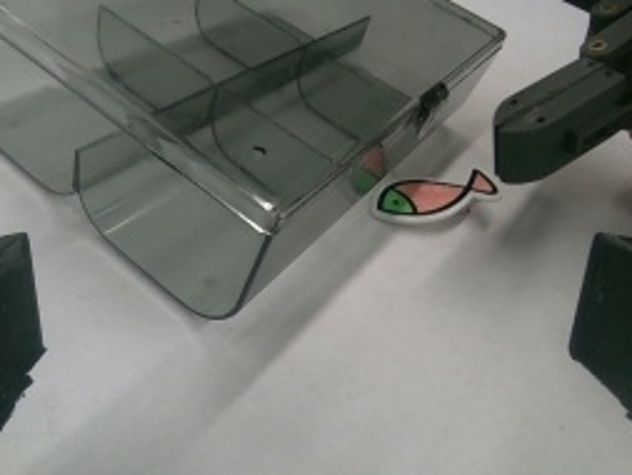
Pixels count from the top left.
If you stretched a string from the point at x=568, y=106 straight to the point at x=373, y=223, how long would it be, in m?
approx 0.071 m
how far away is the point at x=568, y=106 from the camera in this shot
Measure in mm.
The depth is 174 mm.
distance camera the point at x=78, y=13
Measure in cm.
18.5 cm from the camera.
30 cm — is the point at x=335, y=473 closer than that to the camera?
Yes
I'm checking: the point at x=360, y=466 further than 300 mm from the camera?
No
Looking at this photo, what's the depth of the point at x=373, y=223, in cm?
Close to 20.3 cm.
